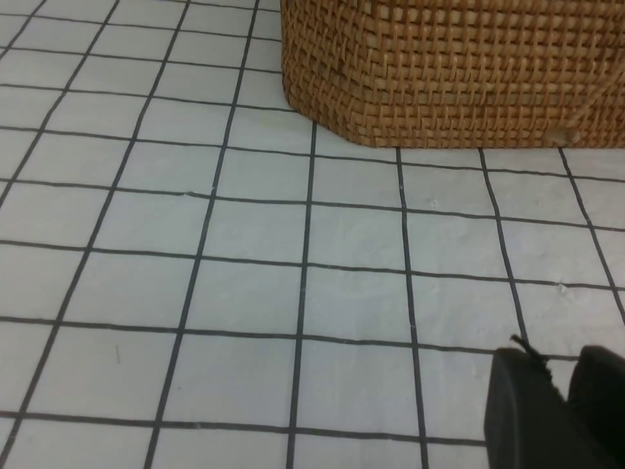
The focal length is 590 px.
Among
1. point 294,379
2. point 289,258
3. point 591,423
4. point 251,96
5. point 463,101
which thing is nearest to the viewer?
point 591,423

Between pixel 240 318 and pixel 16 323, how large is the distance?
0.090 metres

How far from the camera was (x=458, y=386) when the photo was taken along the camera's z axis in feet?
0.777

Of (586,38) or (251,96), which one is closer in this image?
(586,38)

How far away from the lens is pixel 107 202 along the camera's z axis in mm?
292

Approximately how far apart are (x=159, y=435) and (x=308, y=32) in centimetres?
21.1

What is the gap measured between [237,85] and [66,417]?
225mm

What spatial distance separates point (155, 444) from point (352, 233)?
13.3cm

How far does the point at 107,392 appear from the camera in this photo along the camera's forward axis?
0.735ft

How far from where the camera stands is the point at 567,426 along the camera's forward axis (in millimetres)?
88

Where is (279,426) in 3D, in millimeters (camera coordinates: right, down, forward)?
(-12, 72, 220)

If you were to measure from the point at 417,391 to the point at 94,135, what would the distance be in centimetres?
21.9

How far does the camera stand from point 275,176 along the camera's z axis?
0.314 metres

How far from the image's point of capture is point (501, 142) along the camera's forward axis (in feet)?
1.114

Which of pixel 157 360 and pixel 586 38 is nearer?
pixel 157 360

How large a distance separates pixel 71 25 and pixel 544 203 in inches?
12.68

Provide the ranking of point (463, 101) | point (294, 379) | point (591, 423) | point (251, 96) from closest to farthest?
point (591, 423) → point (294, 379) → point (463, 101) → point (251, 96)

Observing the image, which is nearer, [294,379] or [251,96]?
[294,379]

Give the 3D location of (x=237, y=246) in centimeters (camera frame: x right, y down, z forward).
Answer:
(-3.5, 0.6, 27.8)

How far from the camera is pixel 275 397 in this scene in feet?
0.746

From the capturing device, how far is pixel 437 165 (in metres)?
0.331

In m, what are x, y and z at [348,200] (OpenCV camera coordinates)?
(0.019, -0.018, 0.306)

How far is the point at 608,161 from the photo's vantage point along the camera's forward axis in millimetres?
345
